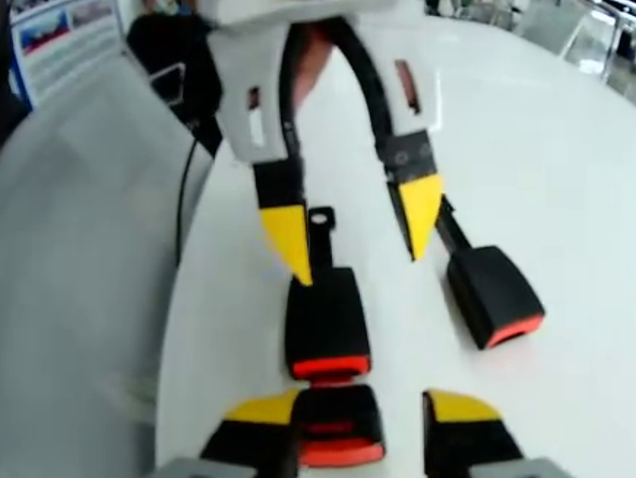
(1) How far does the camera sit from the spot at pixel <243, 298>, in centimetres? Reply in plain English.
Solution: Relative to the camera, the spot at pixel <243, 298> sits at a depth of 22.6 cm.
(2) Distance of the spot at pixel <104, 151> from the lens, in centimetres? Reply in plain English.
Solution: From the viewpoint of this photo, the spot at pixel <104, 151> is 21.1 cm away.
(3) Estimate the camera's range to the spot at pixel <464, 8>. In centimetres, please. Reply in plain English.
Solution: The spot at pixel <464, 8> is at a depth of 308.7 cm.
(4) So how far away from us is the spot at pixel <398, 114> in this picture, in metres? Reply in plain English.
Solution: The camera is separated from the spot at pixel <398, 114> by 0.123 m.
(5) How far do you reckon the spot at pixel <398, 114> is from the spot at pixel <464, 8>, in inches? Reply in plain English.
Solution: The estimated distance from the spot at pixel <464, 8> to the spot at pixel <398, 114> is 189.2 in.
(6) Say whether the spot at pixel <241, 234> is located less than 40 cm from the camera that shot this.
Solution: yes
